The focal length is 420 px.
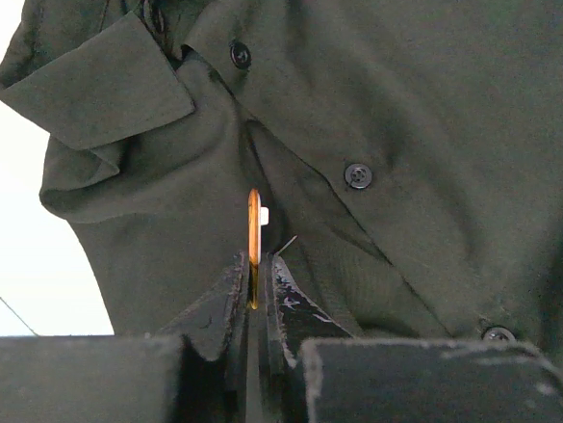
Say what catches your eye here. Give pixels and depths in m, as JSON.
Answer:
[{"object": "fabric", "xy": [433, 121], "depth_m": 0.176}, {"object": "thin gold brooch", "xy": [254, 229], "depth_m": 0.136}]

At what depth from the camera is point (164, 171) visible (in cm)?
21.9

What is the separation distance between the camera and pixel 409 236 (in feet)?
0.603

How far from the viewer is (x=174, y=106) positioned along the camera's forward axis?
20.9 centimetres

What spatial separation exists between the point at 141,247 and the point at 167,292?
3.2 cm

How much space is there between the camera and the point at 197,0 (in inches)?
8.24

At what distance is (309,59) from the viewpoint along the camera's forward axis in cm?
19.7

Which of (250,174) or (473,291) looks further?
(250,174)

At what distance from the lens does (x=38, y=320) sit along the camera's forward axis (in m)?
0.315

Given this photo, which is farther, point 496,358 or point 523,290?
point 523,290

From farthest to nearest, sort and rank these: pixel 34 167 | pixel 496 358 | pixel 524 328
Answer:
pixel 34 167 → pixel 524 328 → pixel 496 358

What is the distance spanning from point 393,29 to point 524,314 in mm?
130

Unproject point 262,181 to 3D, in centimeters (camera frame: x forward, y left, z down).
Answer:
(20.9, 1.0, -1.5)

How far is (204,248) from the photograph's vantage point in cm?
20.4

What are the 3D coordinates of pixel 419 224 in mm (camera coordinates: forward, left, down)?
(182, -60, 5)

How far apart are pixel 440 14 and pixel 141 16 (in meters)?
0.143

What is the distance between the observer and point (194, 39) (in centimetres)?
20.2
